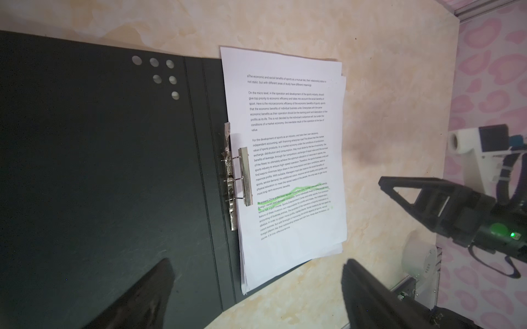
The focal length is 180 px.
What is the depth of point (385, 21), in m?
0.372
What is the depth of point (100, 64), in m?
0.168
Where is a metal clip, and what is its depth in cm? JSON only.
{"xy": [244, 176], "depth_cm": 24.2}
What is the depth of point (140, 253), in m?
0.198
